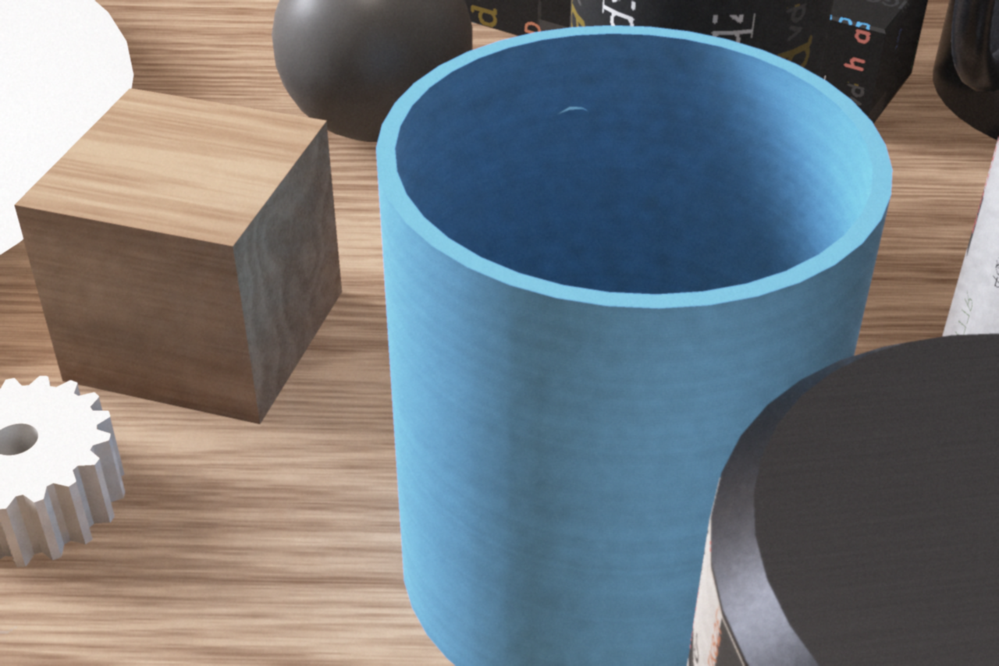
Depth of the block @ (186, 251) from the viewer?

11.0 inches

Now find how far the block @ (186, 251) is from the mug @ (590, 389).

4.6 inches

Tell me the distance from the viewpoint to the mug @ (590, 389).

7.7 inches

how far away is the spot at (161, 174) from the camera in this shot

11.6 inches

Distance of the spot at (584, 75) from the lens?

9.9 inches

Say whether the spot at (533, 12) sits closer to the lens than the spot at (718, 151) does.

no

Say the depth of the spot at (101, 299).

11.7 inches

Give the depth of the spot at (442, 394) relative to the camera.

8.4 inches

